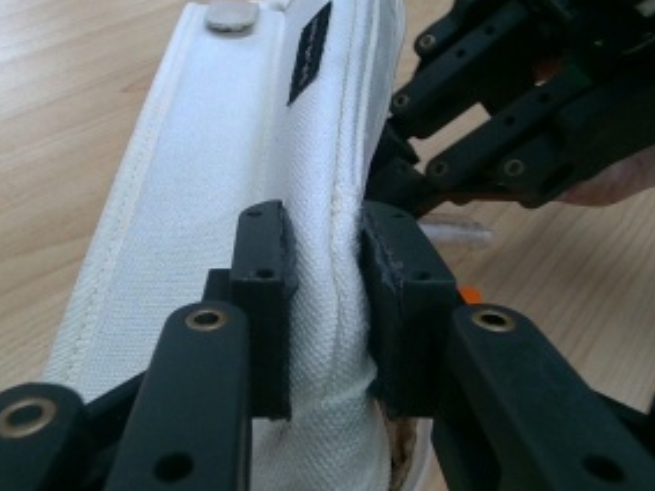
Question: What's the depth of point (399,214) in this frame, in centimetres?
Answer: 10.8 cm

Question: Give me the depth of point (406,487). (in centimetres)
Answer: 15.8 cm

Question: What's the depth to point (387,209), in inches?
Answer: 4.3 in

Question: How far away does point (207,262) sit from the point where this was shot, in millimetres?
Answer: 174 mm

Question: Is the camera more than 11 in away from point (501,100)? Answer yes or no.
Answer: no

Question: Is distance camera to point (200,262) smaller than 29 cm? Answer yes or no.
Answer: yes

